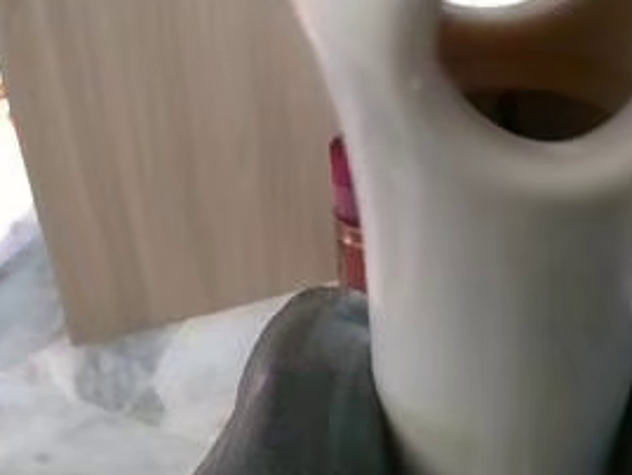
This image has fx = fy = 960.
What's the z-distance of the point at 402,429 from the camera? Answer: 74 millimetres
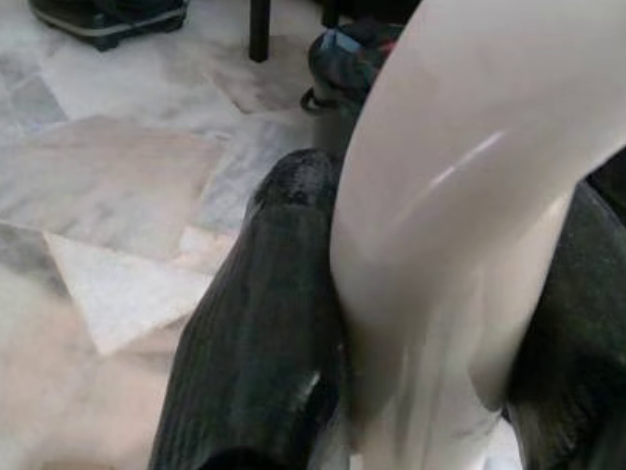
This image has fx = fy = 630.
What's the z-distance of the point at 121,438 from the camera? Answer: 839 millimetres
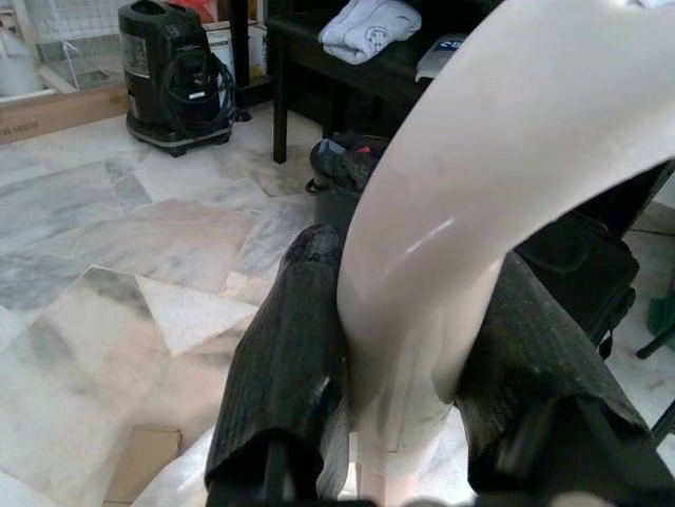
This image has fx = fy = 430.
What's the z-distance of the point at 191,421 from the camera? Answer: 808 millimetres
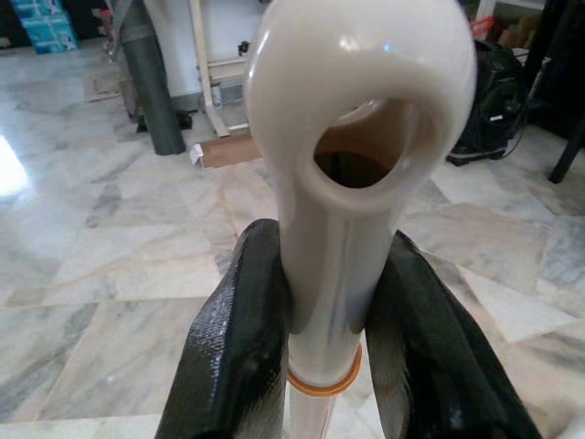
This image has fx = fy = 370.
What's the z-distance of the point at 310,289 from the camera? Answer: 74 millimetres
